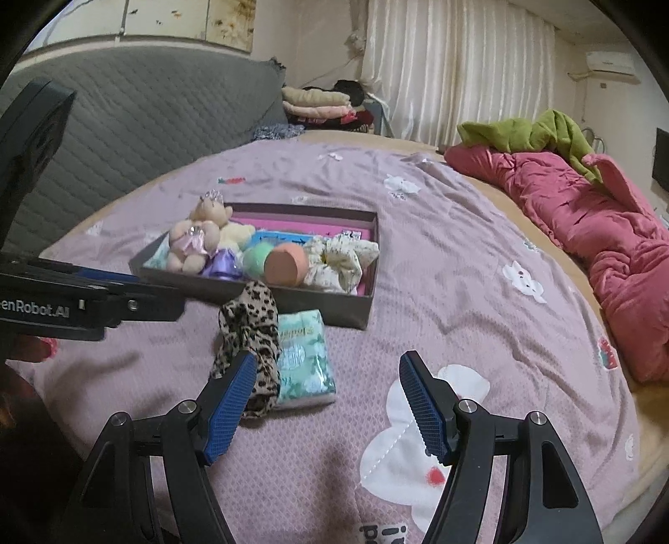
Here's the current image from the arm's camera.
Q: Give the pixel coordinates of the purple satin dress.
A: No purple satin dress in view, so I can't say.
